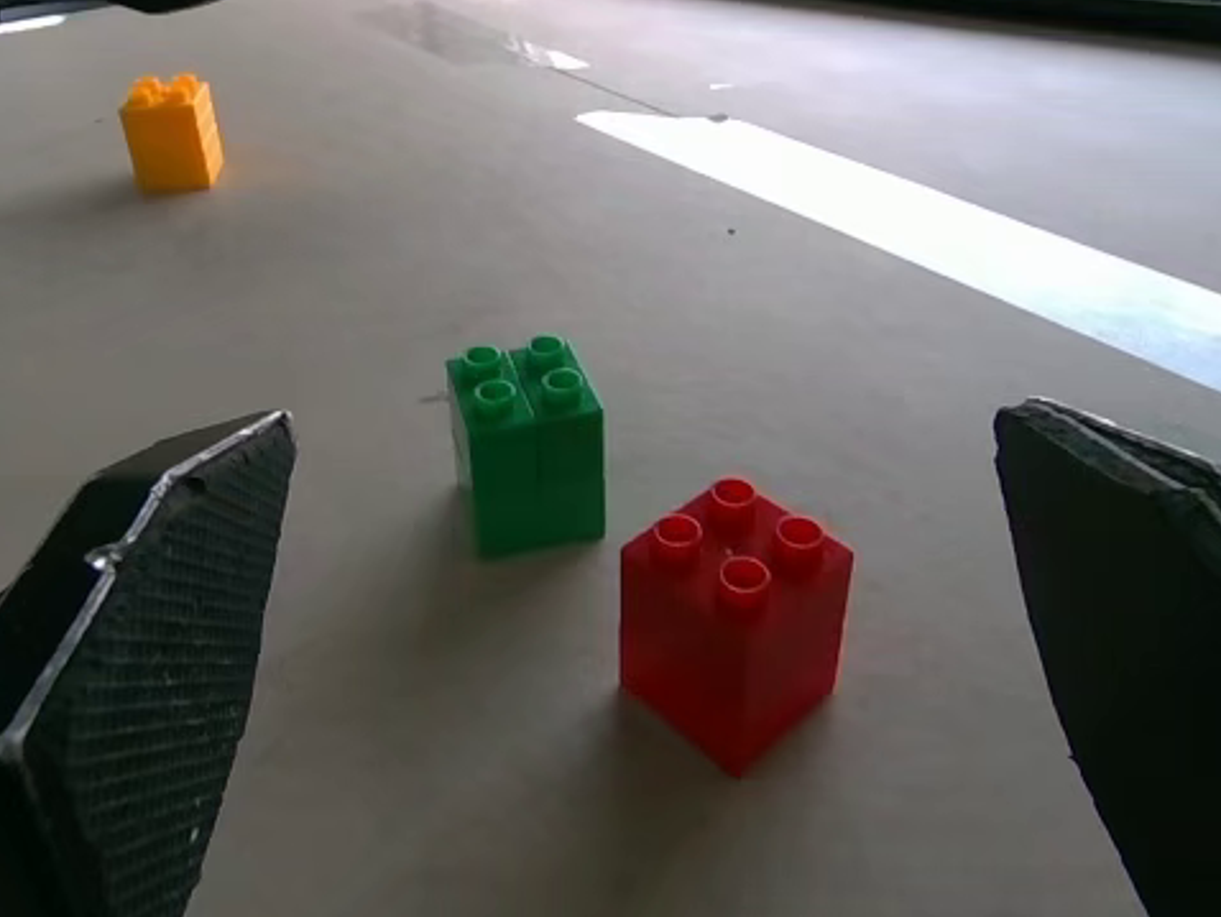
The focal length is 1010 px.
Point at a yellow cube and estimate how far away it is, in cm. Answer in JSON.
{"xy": [169, 128], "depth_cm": 40.4}
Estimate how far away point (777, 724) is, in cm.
18.5
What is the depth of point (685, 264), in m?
0.347
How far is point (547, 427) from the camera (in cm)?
21.8
